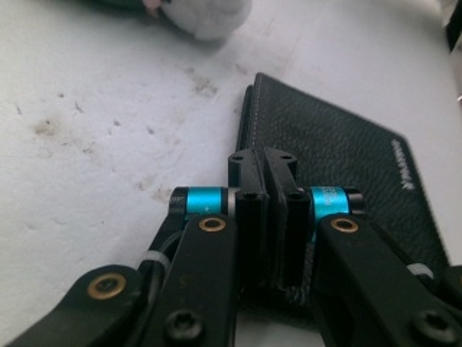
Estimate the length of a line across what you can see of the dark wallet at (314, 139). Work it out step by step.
Actual size ≈ 10.6 cm
Edge pixels: (245, 95), (429, 212)
Size in the image = sqrt((429 - 245)^2 + (212 - 95)^2) = 218 px
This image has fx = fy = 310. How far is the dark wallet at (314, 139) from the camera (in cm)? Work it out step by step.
Depth = focal length * actual size / size in the image = 310 * 10.6 / 218 = 15.1 cm
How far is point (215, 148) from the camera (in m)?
0.142
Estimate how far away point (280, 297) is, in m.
0.090
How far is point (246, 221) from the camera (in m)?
0.082
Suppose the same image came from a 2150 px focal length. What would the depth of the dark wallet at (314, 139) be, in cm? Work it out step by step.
Depth = focal length * actual size / size in the image = 2150 * 10.6 / 218 = 104.5 cm
